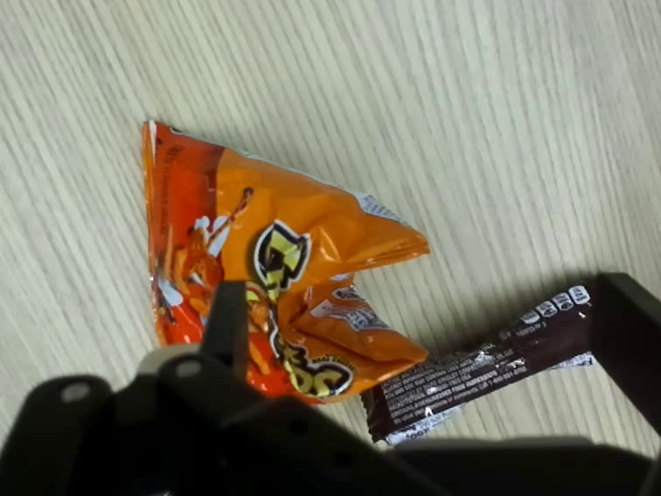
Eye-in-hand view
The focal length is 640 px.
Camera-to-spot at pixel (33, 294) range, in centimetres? roughly 26.6 cm
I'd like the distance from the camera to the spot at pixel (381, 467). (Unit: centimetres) roughly 8.4 cm
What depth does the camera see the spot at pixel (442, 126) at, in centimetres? roughly 27.4 cm
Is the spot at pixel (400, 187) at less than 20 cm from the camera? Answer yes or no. no
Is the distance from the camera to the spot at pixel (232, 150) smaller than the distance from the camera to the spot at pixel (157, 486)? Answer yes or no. no
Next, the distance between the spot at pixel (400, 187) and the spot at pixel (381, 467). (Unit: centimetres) roughly 20.3 cm
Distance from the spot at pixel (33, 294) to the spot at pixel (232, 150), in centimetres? roughly 10.7 cm
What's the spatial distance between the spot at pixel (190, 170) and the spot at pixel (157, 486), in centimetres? roughly 14.3 cm
